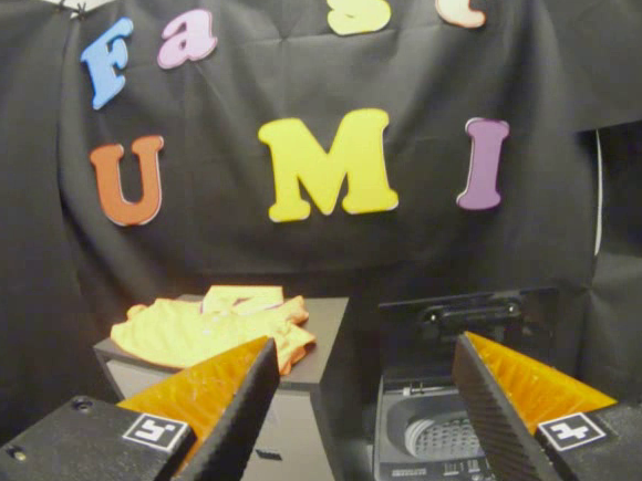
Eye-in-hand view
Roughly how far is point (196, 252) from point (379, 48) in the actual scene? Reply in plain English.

Looks like 89 centimeters.

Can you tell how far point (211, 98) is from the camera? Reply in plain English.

It's 94 centimeters away.

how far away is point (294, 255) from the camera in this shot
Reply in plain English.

104 centimeters, roughly.

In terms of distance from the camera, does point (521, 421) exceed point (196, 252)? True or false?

false

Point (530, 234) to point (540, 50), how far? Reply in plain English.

They're about 67 centimeters apart.

